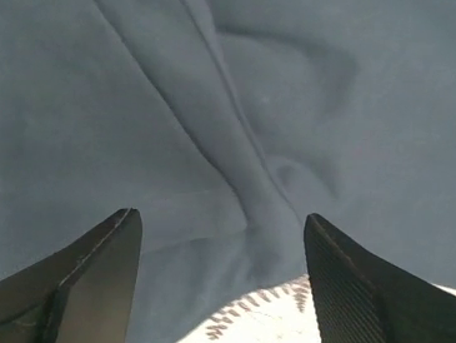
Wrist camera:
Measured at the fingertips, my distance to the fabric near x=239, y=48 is 0.08 meters.
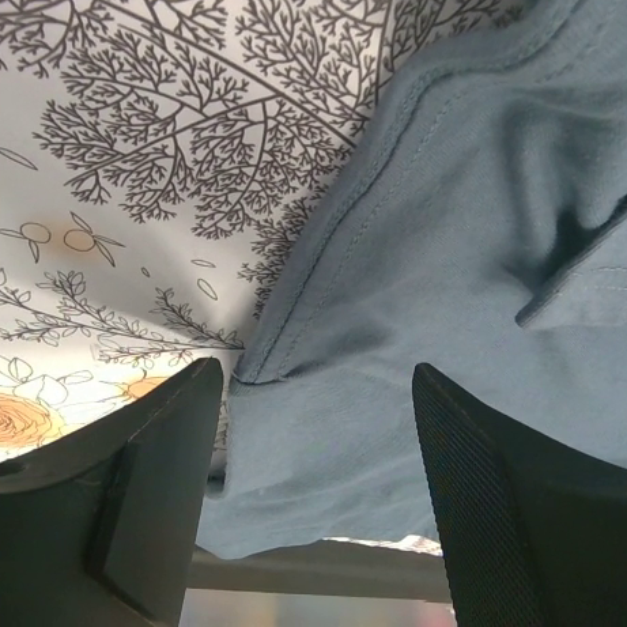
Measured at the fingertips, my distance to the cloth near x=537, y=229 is 0.07 meters.
